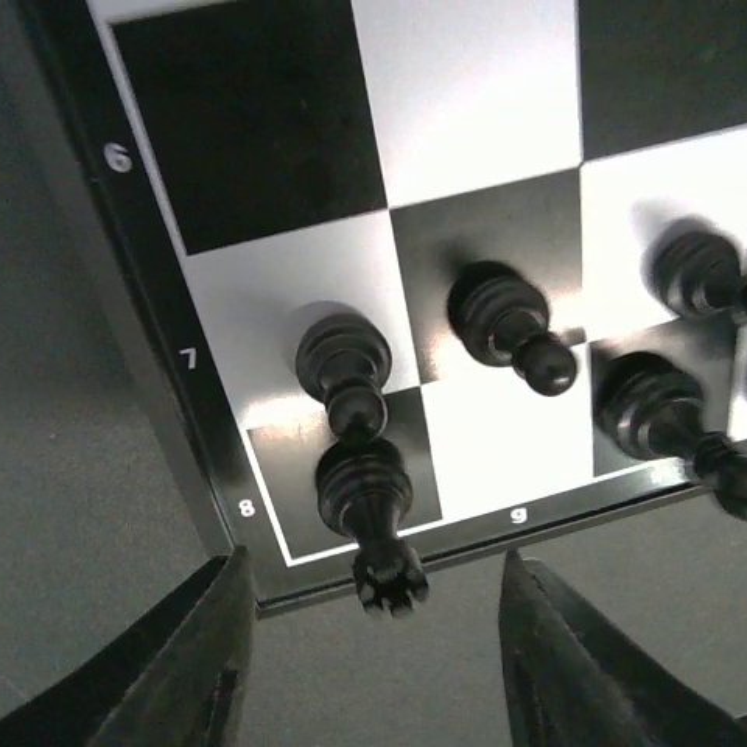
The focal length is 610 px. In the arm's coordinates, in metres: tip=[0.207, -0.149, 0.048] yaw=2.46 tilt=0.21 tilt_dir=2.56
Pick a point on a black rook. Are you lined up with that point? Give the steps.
Black rook: pixel (368, 495)
Spot straight below the gripper: (380, 588)
Error right in the picture ≈ 0.001 m
Error up in the picture ≈ 0.006 m
Picture right, in the arm's axes = (cos(yaw), sin(yaw)) = (cos(2.46), sin(2.46)) = (-0.777, 0.630)
Picture up, in the arm's axes = (-sin(yaw), cos(yaw)) = (-0.630, -0.777)
Move = error right * picture right + error up * picture up = 0.001 * (-0.777, 0.630) + 0.006 * (-0.630, -0.777) = (-0.005, -0.004) m
Goal = tip + move = (0.207, -0.149) + (-0.005, -0.004) = (0.202, -0.153) m
Length of the move = sqrt((-0.005)^2 + (-0.004)^2) = 0.006 m
Lined up (within 0.02 m)? 0.006 < 0.02, so yes
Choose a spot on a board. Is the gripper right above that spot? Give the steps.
Board: pixel (467, 94)
Spot straight below the gripper: (380, 588)
Error right in the picture ≈ 0.017 m
Error up in the picture ≈ 0.071 m
Picture right, in the arm's axes = (cos(yaw), sin(yaw)) = (cos(2.46), sin(2.46)) = (-0.777, 0.630)
Picture up, in the arm's axes = (-sin(yaw), cos(yaw)) = (-0.630, -0.777)
Move = error right * picture right + error up * picture up = 0.017 * (-0.777, 0.630) + 0.071 * (-0.630, -0.777) = (-0.058, -0.044) m
Goal = tip + move = (0.207, -0.149) + (-0.058, -0.044) = (0.149, -0.193) m
Length of the move = sqrt((-0.058)^2 + (-0.044)^2) = 0.073 m
Lined up (within 0.02 m)? 0.073 >= 0.02, so no
